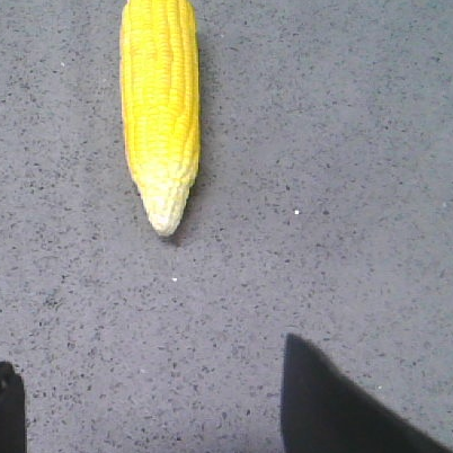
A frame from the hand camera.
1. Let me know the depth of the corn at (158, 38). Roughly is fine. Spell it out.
thirty-four centimetres
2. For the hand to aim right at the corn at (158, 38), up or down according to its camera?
up
